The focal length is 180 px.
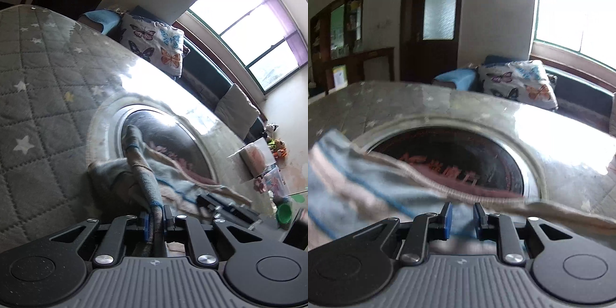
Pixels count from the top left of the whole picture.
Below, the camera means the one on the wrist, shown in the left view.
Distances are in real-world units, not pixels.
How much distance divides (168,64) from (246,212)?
1.415 meters

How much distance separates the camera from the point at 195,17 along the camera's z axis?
1.788 metres

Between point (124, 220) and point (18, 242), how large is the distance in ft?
0.359

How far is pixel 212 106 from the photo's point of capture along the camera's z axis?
6.331 ft

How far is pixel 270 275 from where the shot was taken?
40mm

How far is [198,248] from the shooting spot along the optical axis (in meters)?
0.065

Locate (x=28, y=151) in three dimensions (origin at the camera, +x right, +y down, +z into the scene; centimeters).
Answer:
(-13.5, -0.6, 15.5)

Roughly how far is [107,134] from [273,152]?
247.4 cm

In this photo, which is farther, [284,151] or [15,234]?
[284,151]

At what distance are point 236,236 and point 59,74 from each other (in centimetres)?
31.1

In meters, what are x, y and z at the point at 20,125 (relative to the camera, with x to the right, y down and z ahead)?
(-0.156, -0.036, 0.160)

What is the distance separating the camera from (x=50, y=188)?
15.4cm

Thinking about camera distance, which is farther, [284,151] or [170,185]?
[284,151]

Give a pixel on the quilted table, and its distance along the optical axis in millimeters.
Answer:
(24,106), 174 millimeters

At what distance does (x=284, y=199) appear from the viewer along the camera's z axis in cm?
154.9

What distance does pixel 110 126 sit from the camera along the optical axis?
0.260 m

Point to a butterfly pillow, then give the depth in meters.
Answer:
[155, 40], 1.240 meters

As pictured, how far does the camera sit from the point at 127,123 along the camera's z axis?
0.950 feet

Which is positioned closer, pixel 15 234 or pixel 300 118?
pixel 15 234
